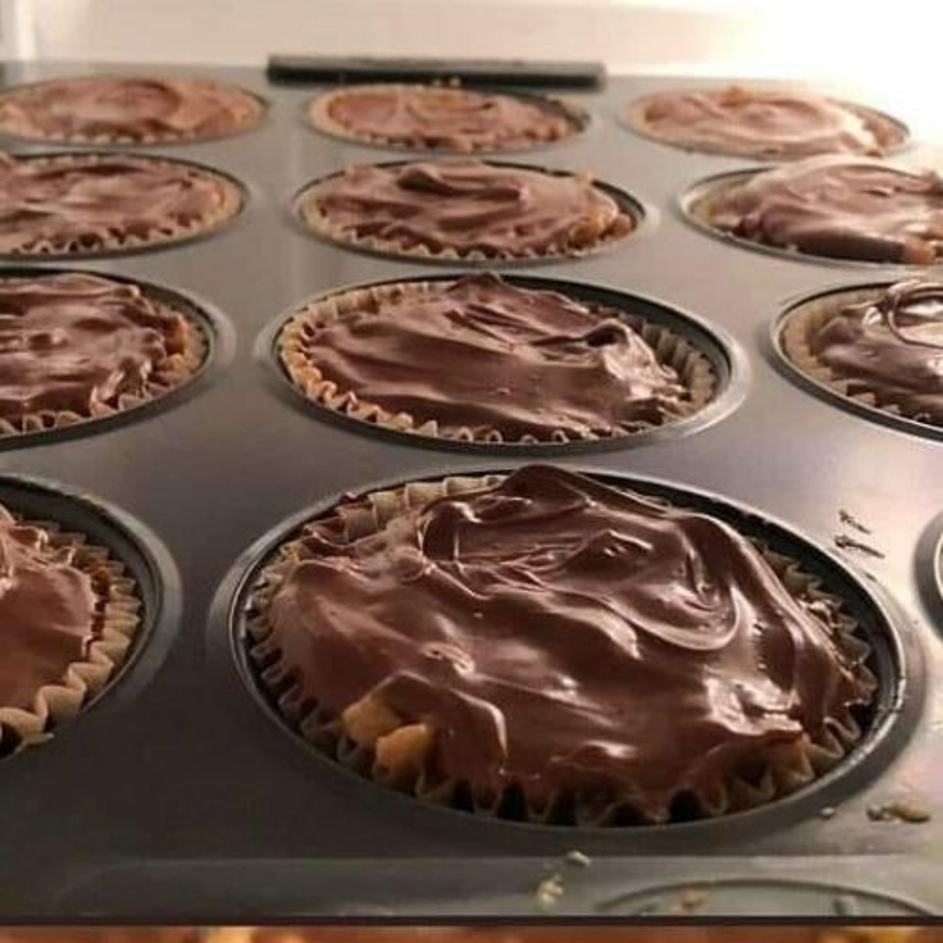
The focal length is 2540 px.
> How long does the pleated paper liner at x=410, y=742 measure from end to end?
That's around 6.4cm.
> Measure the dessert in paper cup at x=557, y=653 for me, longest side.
It's about 7.0cm long.
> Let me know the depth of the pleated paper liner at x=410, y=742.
It's about 26.5cm away.
